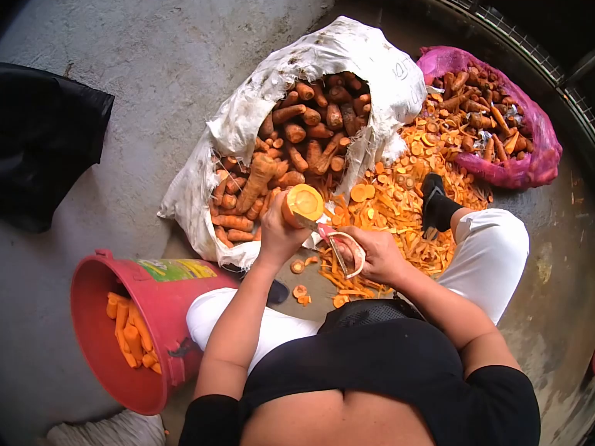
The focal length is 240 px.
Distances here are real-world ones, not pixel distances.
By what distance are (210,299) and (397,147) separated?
68.6 centimetres

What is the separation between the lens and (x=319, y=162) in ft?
2.47

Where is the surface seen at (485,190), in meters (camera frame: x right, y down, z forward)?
(0.769, -0.150, 0.735)

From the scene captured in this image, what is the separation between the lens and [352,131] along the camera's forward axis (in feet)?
2.19

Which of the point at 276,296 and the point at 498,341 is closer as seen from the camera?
the point at 498,341

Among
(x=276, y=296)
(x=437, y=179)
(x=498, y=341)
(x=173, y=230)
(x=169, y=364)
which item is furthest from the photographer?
(x=173, y=230)

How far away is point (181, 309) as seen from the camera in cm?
49.3

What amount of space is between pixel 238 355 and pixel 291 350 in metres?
0.11

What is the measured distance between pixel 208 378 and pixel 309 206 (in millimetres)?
305

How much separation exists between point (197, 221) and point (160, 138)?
32.1cm

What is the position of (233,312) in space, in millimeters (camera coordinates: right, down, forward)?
(-106, 145, 358)

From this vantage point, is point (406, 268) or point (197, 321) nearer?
point (406, 268)

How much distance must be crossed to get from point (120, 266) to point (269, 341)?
37.7 centimetres

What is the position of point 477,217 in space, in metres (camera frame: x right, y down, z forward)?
(0.352, -0.017, 0.366)

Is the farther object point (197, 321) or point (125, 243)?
point (125, 243)

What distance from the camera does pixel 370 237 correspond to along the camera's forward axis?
1.058ft

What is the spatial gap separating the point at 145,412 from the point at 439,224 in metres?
1.05

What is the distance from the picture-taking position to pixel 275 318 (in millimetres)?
467

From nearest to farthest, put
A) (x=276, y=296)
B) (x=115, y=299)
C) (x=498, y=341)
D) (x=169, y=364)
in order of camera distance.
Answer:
1. (x=498, y=341)
2. (x=169, y=364)
3. (x=115, y=299)
4. (x=276, y=296)

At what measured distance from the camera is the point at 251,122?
2.246 ft

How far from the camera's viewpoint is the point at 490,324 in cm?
26.4

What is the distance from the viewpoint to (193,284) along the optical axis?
60.7 centimetres

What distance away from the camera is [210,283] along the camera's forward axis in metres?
0.69
